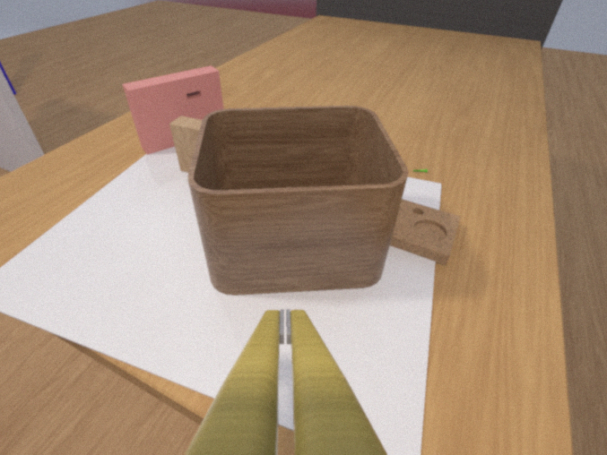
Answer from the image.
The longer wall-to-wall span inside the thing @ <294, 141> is 16 cm.
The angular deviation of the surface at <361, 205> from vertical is 0 degrees.
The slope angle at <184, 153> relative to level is 90 degrees.
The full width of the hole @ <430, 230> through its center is 3 cm.
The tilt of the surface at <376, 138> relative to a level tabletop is 90 degrees.
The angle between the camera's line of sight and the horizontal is 43 degrees.
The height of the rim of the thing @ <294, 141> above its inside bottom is 12 cm.
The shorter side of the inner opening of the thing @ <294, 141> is 14 cm.
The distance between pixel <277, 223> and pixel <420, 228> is 19 cm.
